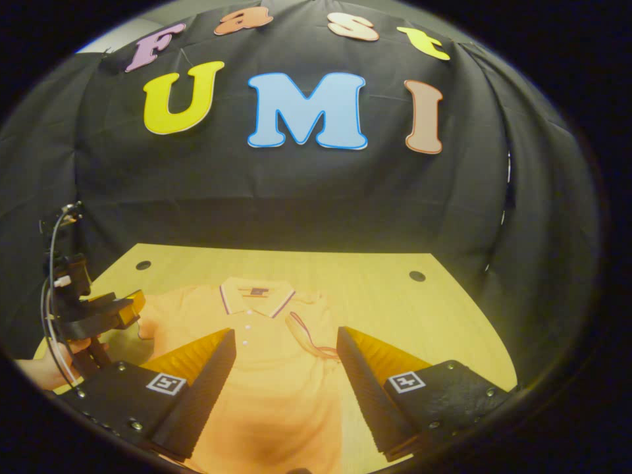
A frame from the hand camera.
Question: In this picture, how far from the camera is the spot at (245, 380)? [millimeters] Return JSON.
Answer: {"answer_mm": 241}

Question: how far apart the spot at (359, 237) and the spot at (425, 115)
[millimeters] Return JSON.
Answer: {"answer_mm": 533}

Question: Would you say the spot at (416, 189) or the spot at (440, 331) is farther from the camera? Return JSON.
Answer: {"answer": "spot at (416, 189)"}

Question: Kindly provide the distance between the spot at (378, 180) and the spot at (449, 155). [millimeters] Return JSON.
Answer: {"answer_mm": 303}

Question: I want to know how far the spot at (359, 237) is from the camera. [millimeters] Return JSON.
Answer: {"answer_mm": 682}

